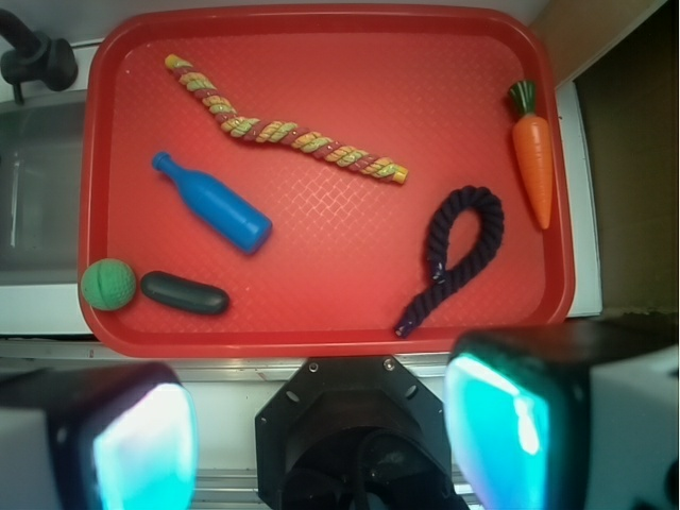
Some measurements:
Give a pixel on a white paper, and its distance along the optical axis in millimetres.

not in the image

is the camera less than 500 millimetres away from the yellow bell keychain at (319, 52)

not in the image

